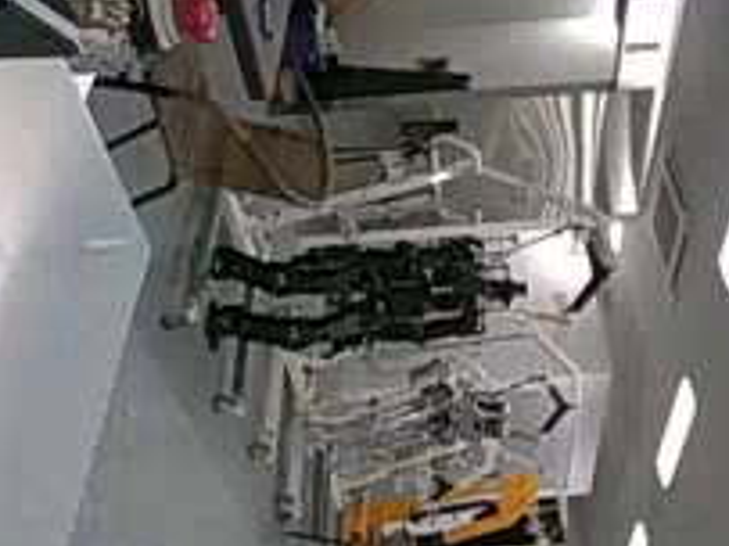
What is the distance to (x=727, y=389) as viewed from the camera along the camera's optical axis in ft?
13.805

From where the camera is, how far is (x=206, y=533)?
3180mm

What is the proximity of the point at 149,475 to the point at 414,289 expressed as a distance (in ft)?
4.017

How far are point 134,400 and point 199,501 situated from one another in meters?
0.671

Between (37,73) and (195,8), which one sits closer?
(37,73)

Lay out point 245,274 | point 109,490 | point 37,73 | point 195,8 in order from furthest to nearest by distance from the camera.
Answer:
point 245,274 → point 109,490 → point 195,8 → point 37,73

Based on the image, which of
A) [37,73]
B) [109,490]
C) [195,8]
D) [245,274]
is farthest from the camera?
[245,274]

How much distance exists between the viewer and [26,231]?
1.631ft

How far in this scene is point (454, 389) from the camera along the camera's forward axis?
425.1cm

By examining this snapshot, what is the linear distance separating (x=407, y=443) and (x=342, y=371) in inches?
23.44

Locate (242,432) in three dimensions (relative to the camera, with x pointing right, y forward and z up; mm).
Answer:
(-571, 3742, -762)

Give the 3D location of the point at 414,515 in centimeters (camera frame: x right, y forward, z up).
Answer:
(33.5, 504.6, -160.1)

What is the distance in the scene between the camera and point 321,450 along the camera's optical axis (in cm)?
502.2

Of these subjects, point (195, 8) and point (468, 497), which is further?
point (468, 497)

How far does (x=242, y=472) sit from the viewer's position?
3689 millimetres

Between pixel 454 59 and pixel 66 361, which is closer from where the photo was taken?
pixel 66 361

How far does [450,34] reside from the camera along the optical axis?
16.278 feet

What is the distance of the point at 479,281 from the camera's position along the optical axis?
3.181 m

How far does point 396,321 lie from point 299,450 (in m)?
1.760

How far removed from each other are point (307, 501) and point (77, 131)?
449.7 cm

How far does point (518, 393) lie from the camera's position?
4.355 metres

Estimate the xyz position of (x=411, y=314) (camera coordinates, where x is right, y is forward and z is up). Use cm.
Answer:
(19.7, 319.5, -17.1)

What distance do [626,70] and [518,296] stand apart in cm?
248.2
